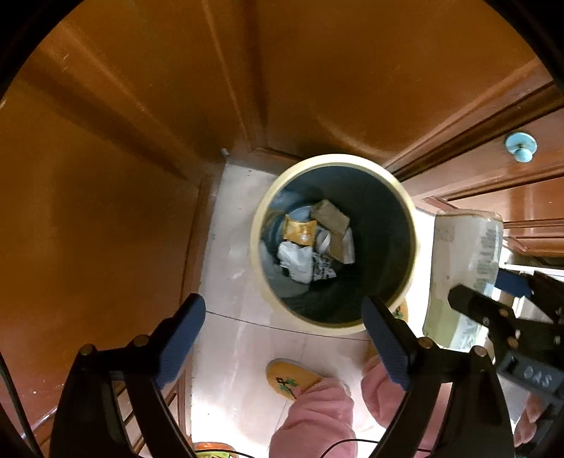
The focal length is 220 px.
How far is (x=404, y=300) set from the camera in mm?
480

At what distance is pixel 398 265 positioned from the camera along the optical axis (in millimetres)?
305

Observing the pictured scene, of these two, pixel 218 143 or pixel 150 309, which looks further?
pixel 218 143

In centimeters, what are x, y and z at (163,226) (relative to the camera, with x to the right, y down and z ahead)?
(-15.4, -1.6, 25.7)

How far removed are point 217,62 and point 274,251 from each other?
0.375 metres

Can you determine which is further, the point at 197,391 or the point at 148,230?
the point at 197,391

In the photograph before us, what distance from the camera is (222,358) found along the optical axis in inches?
19.09

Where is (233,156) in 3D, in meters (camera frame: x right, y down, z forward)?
(-0.100, -0.172, 0.429)

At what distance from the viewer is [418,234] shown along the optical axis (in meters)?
0.263

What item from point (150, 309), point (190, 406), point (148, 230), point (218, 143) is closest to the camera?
point (148, 230)

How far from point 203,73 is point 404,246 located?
0.349 m

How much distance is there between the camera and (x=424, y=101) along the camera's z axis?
0.127 metres

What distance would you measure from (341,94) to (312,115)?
0.055 m

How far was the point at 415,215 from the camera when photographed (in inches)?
10.26

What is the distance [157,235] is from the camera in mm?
245

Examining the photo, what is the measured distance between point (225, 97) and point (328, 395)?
22.53 inches

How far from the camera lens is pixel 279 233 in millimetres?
474

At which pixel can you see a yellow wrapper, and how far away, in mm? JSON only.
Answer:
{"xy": [300, 229], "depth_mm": 469}

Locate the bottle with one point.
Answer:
[462,268]

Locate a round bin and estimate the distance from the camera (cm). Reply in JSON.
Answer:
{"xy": [405, 208], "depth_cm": 27.0}
